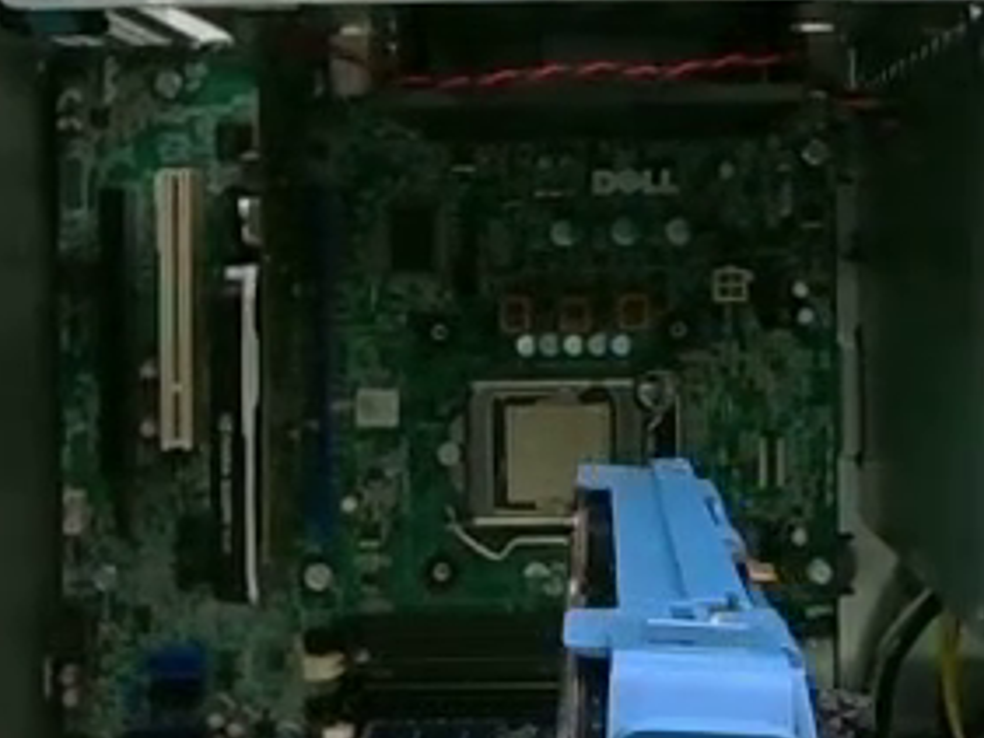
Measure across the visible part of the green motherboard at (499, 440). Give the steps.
Physical size ≈ 24.3 cm
Edge pixels: (64, 440), (842, 440)
Apparent size = 842 - 64 = 778 px
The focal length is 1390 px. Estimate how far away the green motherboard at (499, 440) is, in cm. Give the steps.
Distance from the camera = focal length · physical size / apparent size = 1390 · 24.3 / 778 = 43.4 cm
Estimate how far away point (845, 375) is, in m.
0.441
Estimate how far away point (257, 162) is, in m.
0.369
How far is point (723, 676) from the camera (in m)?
0.135
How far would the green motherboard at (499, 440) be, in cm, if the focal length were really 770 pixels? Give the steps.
Distance from the camera = focal length · physical size / apparent size = 770 · 24.3 / 778 = 24.1 cm
